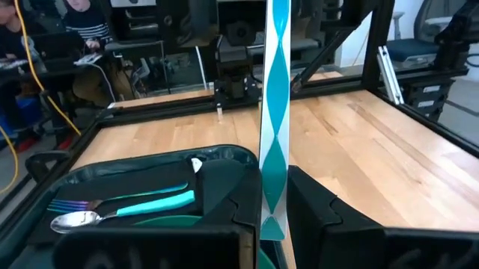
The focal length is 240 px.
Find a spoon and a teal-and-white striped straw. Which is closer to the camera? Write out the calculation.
Spoon: at (75, 220), depth ≈ 34.3 cm
Teal-and-white striped straw: at (273, 112), depth ≈ 10.0 cm
Compare the depths: 10.0 < 34.3
Answer: teal-and-white striped straw
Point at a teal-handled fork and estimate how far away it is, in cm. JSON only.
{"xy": [91, 204], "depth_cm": 37.1}
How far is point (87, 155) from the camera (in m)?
0.516
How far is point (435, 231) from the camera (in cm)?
3.6
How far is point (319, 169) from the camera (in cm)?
40.5
